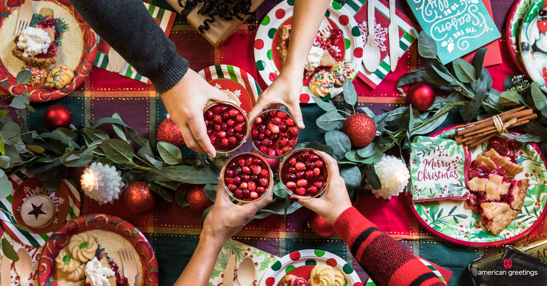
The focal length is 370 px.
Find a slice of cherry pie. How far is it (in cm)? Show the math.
Position in the image: (497, 185)
Opposite edges: (493, 234), (500, 138)
Apparent size = √((500 − 493)² + (234 − 138)²) = 96 px
Real size ≈ 17.3 cm
Distance from the camera = focal length × real size / apparent size = 370 × 17.3 / 96 = 66.7 cm
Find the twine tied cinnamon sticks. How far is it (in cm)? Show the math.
Position in the image: (492, 126)
Opposite edges: (454, 139), (533, 111)
Apparent size = √((533 − 454)² + (139 − 111)²) = 84 px
Real size ≈ 14.7 cm
Distance from the camera = focal length × real size / apparent size = 370 × 14.7 / 84 = 64.8 cm
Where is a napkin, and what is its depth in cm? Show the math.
Position in the image: (437, 169)
Opposite edges: (427, 137), (446, 199)
Apparent size = √((446 − 427)² + (199 − 137)²) = 65 px
Real size ≈ 11.6 cm
Distance from the camera = focal length × real size / apparent size = 370 × 11.6 / 65 = 66.0 cm
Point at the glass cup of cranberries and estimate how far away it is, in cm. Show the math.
Position in the image: (248, 177)
Opposite edges: (224, 168), (271, 185)
Apparent size = √((271 − 224)² + (185 − 168)²) = 50 px
Real size ≈ 7.3 cm
Distance from the camera = focal length × real size / apparent size = 370 × 7.3 / 50 = 54.0 cm
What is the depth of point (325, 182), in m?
0.54
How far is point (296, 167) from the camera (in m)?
0.53
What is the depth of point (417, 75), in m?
0.67
